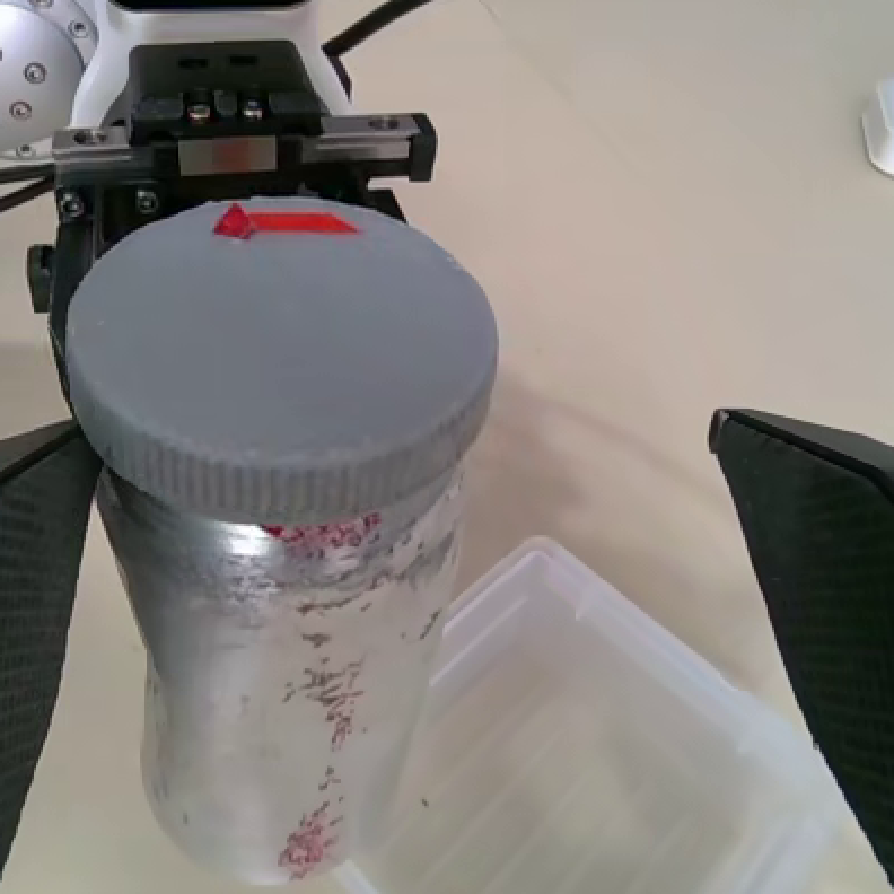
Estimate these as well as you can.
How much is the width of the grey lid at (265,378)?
Approximately 1.7 in.
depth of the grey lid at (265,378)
Approximately 3.5 in.
